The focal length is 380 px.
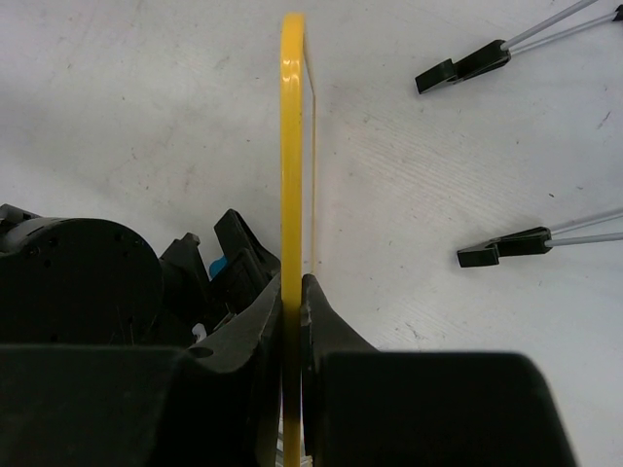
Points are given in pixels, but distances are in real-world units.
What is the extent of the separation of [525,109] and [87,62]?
1.336ft

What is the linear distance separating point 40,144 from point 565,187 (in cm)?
49.9

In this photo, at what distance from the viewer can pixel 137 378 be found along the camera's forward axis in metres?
0.033

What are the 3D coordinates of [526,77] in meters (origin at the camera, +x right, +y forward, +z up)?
(0.174, 0.307, 0.132)

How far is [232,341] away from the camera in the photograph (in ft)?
0.267

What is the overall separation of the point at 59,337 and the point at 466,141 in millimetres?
311

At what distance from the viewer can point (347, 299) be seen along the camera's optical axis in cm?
35.1

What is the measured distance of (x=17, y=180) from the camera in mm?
400

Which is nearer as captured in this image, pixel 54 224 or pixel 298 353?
pixel 298 353

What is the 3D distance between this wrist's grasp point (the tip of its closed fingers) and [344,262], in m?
0.202

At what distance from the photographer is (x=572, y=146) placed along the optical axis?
1.004ft

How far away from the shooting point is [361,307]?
1.146 ft

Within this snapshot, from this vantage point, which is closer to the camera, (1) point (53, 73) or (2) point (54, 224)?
(2) point (54, 224)

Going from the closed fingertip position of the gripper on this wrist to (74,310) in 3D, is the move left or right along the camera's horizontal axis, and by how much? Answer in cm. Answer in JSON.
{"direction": "left", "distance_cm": 8.2}

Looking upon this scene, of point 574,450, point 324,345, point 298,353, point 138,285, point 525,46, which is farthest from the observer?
point 574,450

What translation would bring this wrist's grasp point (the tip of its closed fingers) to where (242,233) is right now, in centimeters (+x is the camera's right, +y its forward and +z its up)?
(-4.4, 13.0, 2.1)

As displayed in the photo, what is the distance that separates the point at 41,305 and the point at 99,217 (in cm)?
28.8

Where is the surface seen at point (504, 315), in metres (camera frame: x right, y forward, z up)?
(0.167, 0.328, -0.066)

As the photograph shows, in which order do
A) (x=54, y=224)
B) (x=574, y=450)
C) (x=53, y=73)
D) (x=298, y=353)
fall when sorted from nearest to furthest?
(x=298, y=353) < (x=54, y=224) < (x=574, y=450) < (x=53, y=73)

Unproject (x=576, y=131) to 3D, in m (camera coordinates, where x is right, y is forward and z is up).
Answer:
(0.214, 0.304, 0.087)

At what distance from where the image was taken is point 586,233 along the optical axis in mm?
310

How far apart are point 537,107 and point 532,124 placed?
13mm

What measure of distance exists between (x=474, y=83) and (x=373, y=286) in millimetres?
193

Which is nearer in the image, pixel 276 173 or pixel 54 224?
pixel 54 224

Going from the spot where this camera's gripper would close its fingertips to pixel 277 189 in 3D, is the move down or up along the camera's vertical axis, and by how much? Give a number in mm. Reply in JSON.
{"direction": "up", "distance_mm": 63}

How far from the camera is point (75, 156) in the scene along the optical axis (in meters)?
0.385

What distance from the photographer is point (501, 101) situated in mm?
312
